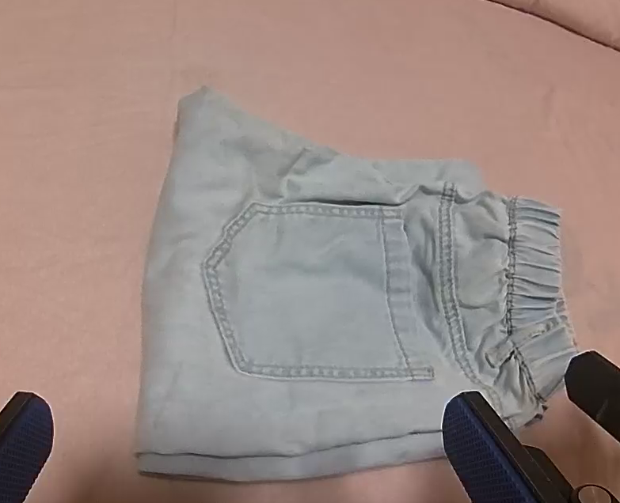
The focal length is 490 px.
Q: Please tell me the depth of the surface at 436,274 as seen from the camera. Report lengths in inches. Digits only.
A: 10.0
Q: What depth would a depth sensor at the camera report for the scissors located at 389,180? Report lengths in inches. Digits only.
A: not in the image
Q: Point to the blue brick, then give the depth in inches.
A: not visible
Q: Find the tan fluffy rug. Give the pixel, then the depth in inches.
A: no tan fluffy rug in view
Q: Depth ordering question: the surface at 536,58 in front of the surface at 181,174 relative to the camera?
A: no
